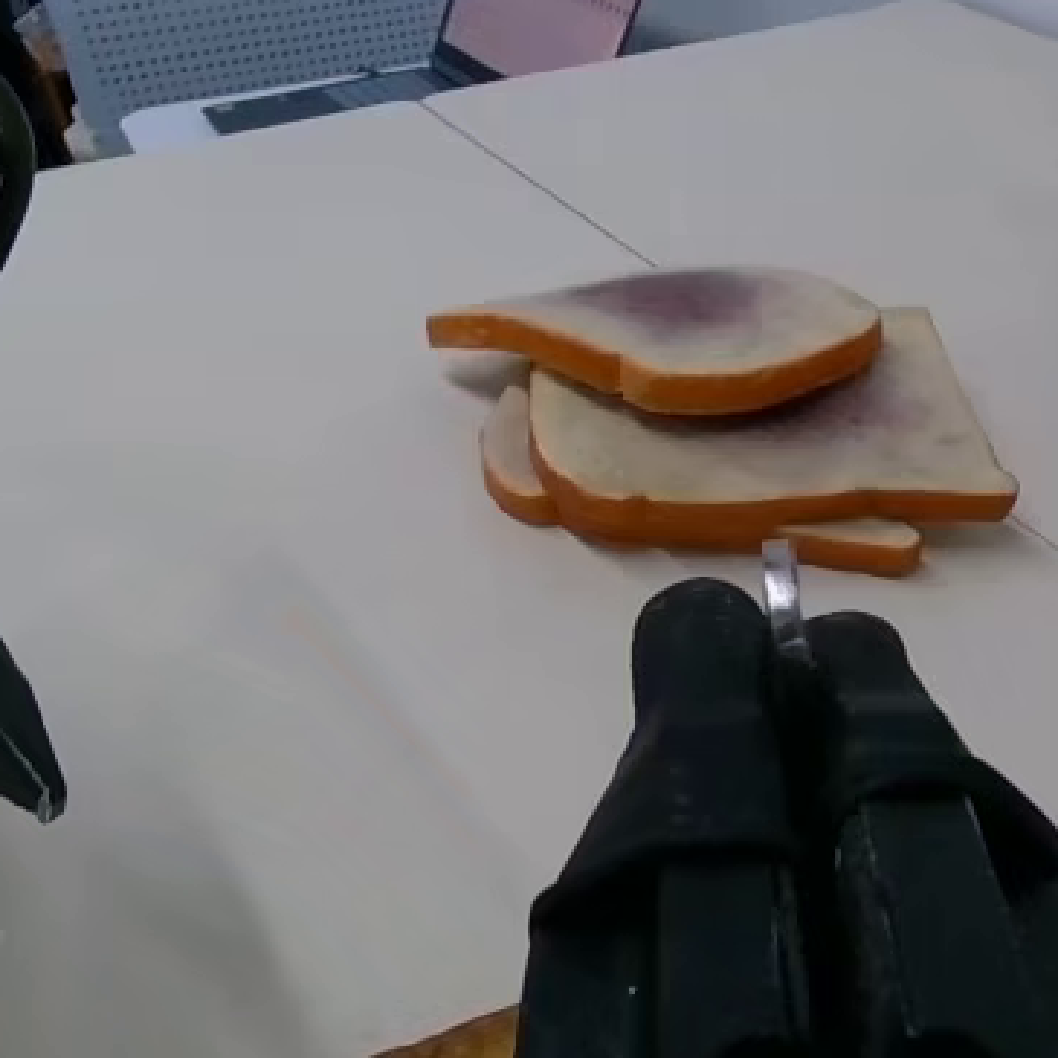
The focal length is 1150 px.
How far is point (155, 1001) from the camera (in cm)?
23.2
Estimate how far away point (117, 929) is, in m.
0.244
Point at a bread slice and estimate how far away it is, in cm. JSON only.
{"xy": [705, 343], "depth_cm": 35.2}
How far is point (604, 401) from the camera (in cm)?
35.7
